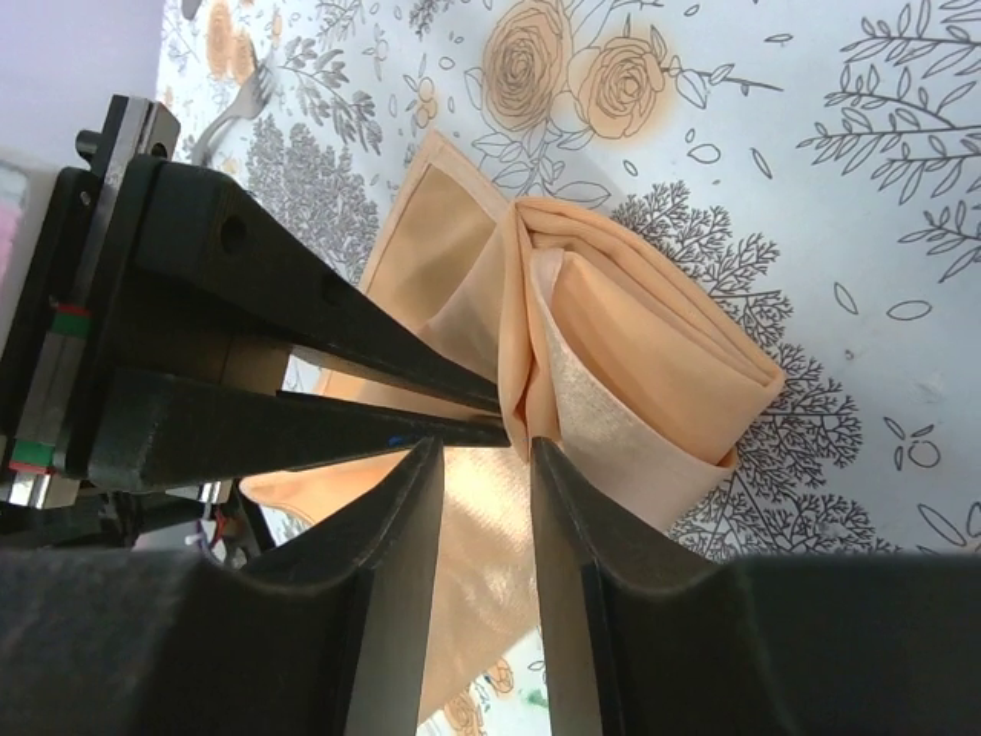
the fork at <253, 95> lateral offset from jaws: left 5.4 in
side offset from the fingertips to the cloth at <610, 356>: right 1.2 in
TCP advance needed to reach the fork at <253, 95>: 10.3 in
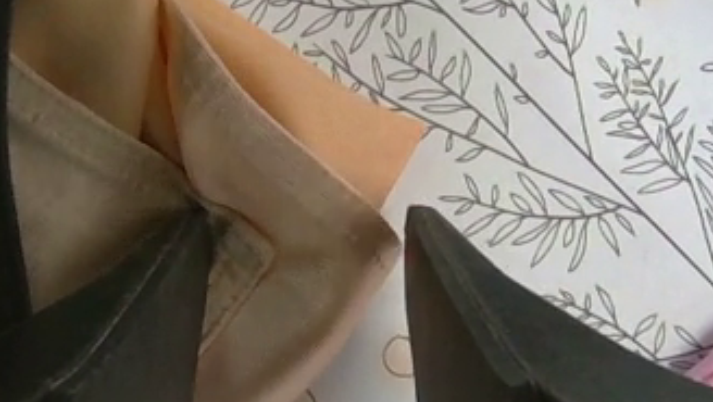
the cloth at <159, 107> lateral offset from jaws: left 1.0 in
TCP advance needed to reach the cloth at <159, 107>: 0.6 in
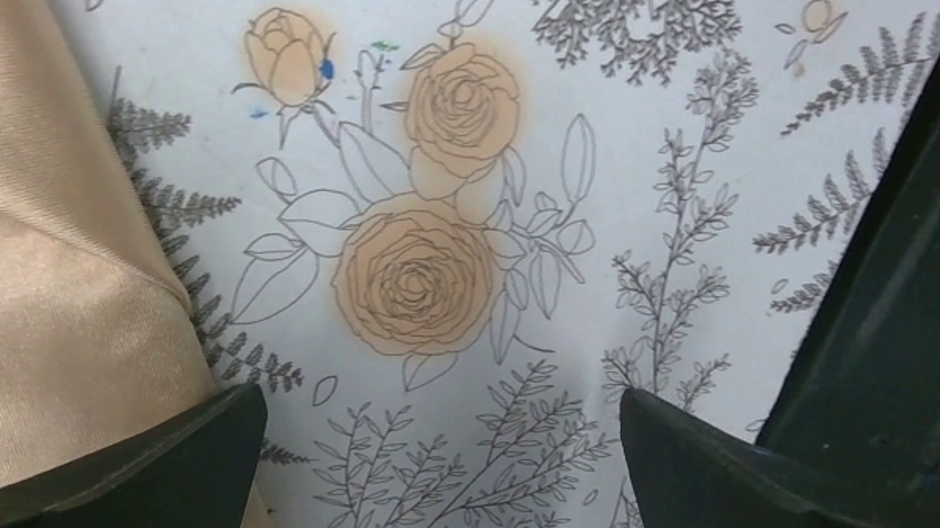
the cloth at <79, 353> lateral offset from jaws: left 2.8 in
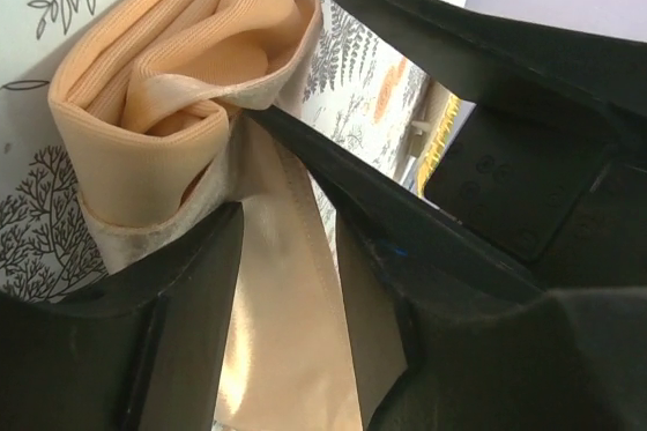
the cloth at <216, 38> lateral offset from jaws: left 0.5 in
